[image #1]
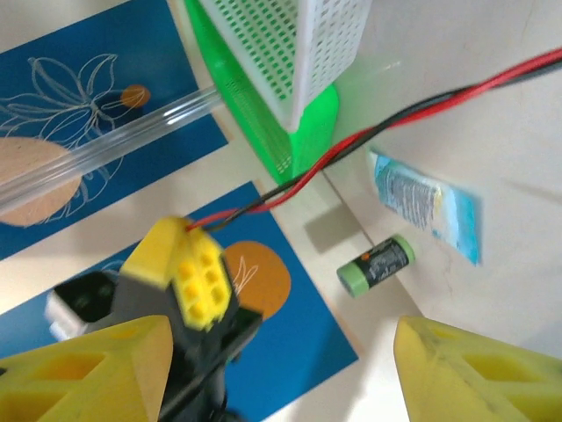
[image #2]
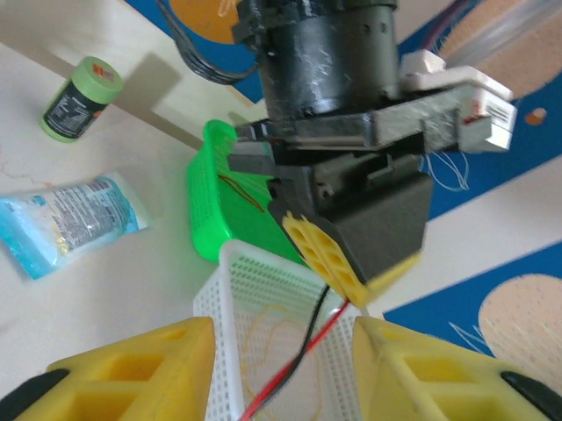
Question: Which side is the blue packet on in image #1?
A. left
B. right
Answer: B

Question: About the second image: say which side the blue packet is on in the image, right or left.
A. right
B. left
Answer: B

